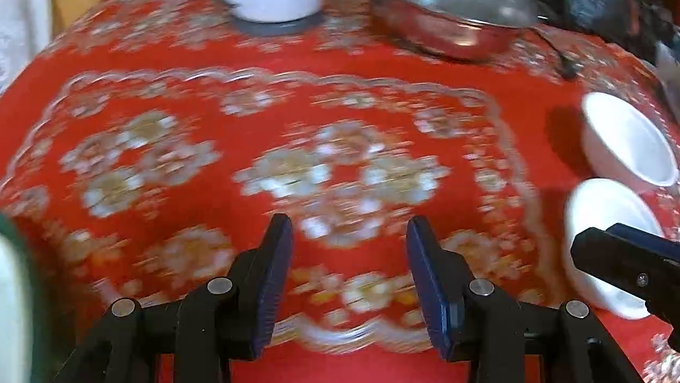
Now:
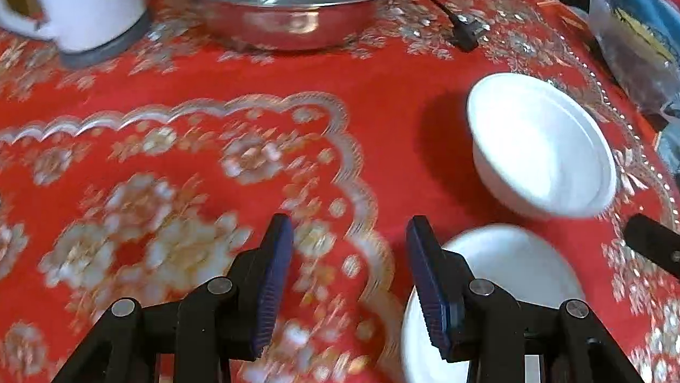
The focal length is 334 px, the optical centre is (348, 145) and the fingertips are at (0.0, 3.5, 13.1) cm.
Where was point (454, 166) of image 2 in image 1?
[570, 153]
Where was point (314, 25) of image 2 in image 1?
[471, 40]
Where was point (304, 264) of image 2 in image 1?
[485, 195]
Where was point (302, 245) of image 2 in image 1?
[483, 183]
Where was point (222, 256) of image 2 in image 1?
[429, 183]
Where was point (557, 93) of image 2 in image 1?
[638, 114]
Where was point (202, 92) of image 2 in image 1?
[390, 73]
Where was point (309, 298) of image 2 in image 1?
[490, 218]
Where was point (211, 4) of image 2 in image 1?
[398, 6]
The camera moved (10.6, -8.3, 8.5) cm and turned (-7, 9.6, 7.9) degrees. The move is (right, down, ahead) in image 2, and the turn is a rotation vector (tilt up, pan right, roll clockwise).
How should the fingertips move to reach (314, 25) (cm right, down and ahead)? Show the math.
In image 1: (471, 40)
Lens distortion: too large to triangulate
Depth by eye ≈ 28.8 cm
Right of the camera ≈ -3.0 cm
Down from the camera ≈ -10.8 cm
Offset = (right, down, depth) - fingertips = (-3.0, -10.8, 28.8) - (0.0, 3.5, 13.1) = (-3.0, -14.3, 15.7) cm
If I closed now, would that point be between the fingertips? no
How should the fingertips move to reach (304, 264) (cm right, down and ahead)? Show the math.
In image 1: (485, 195)
Lens distortion: small
Without the rotation = (485, 195) rotated by (7, -9.6, -7.9) degrees = (425, 138)
Parallax in y = 138 - 264 = -126 px
Pixels from centre = 138 - 145 = -7 px
Depth = (focal length * move down - pixels from centre * move ahead) / parallax = (334 * (-8.3) - (-7) * 8.5) / (-126) = (-2772.2 - (-59.5)) / (-126) = -2712.7 / (-126) = 21.5 cm
Right of the camera ≈ -2.9 cm
Down from the camera ≈ 8.1 cm
Offset = (right, down, depth) - fingertips = (-2.9, 8.1, 21.5) - (0.0, 3.5, 13.1) = (-2.9, 4.6, 8.4) cm
If I closed now, would that point be between the fingertips? no
